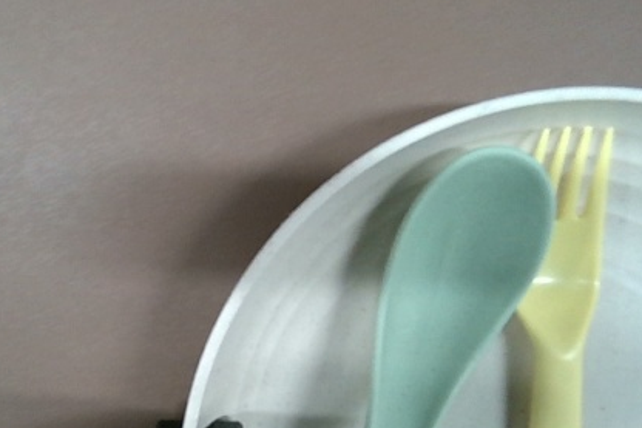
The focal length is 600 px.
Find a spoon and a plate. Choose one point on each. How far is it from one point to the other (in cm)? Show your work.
Spoon: pixel (474, 232), depth ≈ 15.1 cm
Plate: pixel (283, 370), depth ≈ 16.0 cm
Gap across the image ≈ 6.0 cm
Depth gap = 16.0 - 15.1 = 0.9 cm
Distance = √(gap across the image² + depth gap²) = √(6.0² + 0.9²) = 6.1 cm
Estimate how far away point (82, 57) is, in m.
0.160
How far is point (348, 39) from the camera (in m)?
0.161
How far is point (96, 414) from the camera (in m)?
0.169
